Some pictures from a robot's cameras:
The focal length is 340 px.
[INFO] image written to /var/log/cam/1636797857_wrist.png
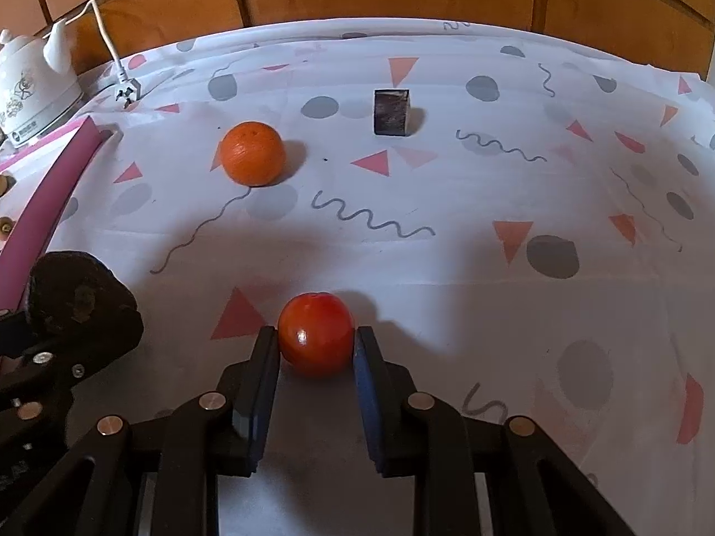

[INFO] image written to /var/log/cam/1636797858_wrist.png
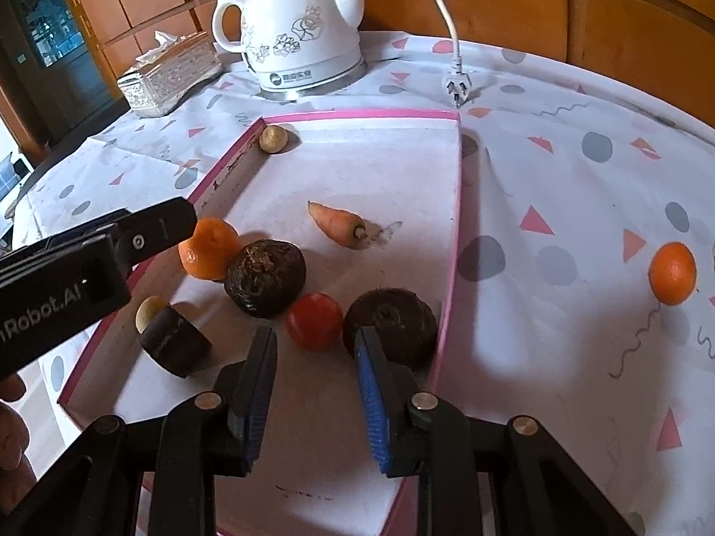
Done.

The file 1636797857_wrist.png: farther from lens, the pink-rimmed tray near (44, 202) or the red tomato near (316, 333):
The pink-rimmed tray.
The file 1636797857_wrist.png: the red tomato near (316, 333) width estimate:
0.03 m.
